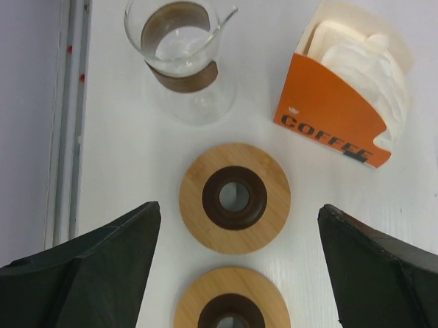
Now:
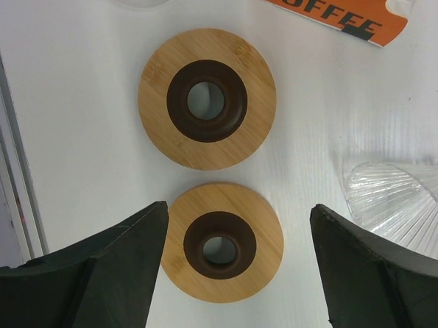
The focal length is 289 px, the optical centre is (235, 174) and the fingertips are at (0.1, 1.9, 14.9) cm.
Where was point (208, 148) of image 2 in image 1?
[231, 235]
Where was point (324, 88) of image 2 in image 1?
[330, 196]
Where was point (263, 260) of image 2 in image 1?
out of view
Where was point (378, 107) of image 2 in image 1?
[374, 215]
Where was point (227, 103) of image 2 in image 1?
[251, 200]
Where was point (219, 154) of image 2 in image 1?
[240, 241]
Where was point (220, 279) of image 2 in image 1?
out of view
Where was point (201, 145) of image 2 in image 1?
[225, 232]
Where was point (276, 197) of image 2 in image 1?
[286, 286]
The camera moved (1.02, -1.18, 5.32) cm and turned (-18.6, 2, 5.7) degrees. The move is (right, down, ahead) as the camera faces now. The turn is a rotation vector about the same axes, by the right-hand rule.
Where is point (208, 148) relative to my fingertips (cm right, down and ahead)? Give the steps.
In image 1: (231, 235)
Lens distortion: small
Corrected for the turn = (231, 235) rotated by (18.6, -2, -5.7) degrees = (222, 141)
Parallax in x = 222 - 208 = 14 px
Pixels from centre = 222 - 235 = -13 px
Depth = (focal length * move right - pixels from centre * move ahead) / parallax = (289 * 1.02 - (-13) * 5.32) / 14 = (294.78 - (-69.16)) / 14 = 363.94 / 14 = 26.0 cm
Right of the camera = (x - centre x) * depth / focal length = (208 - 235) * 26.0 / 289 = -2.4 cm
Down from the camera = (y - centre y) * depth / focal length = (148 - 174) * 26.0 / 289 = -2.3 cm
Offset = (right, down, depth) - fingertips = (-2.4, -2.3, 26.0) - (0.1, 1.9, 14.9) = (-2.5, -4.2, 11.1) cm
If I closed now, would that point be between the fingertips? no
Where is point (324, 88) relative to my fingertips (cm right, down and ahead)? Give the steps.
In image 1: (330, 196)
Lens distortion: small
Corrected for the turn = (330, 196) rotated by (18.6, -2, -5.7) degrees = (319, 92)
Parallax in x = 319 - 324 = -5 px, too small to triangulate
Estimated depth ~ 25.8 cm
Right of the camera = (x - centre x) * depth / focal length = (324 - 235) * 25.8 / 289 = 7.9 cm
Down from the camera = (y - centre y) * depth / focal length = (88 - 174) * 25.8 / 289 = -7.7 cm
Offset = (right, down, depth) - fingertips = (7.9, -7.7, 25.8) - (0.1, 1.9, 14.9) = (7.8, -9.6, 10.9) cm
If I closed now, would that point be between the fingertips? no
